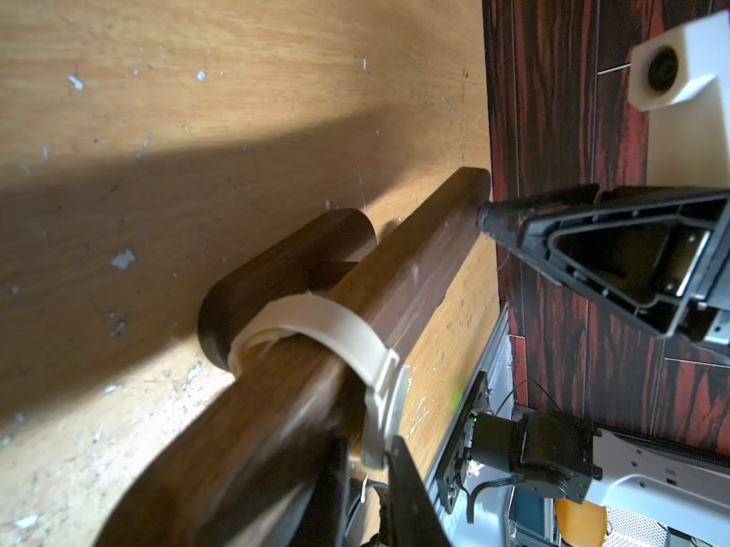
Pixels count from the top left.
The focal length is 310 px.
For my depth test, please say which of the spot at pixel <483, 466> and the spot at pixel <355, 43> is the farther object.
spot at pixel <483, 466>
For my depth test, please say which of the spot at pixel <279, 46> and the spot at pixel <138, 265> is the farther object.
spot at pixel <279, 46>
For my depth test, please say which of the spot at pixel <471, 87> and the spot at pixel <440, 30> is the farther object.
spot at pixel <471, 87>
Tell me if the spot at pixel <292, 510> is nearer to the camera than 2.8 centimetres.
No
